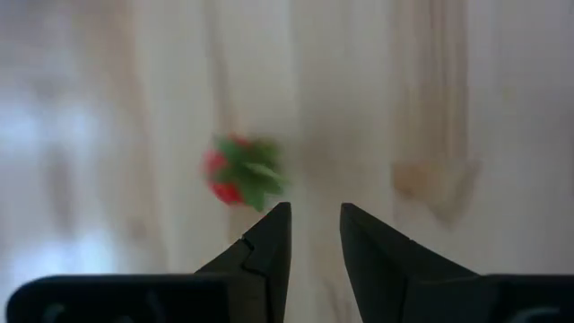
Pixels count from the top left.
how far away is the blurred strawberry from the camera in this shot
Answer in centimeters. 19.1 cm
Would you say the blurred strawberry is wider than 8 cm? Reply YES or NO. NO
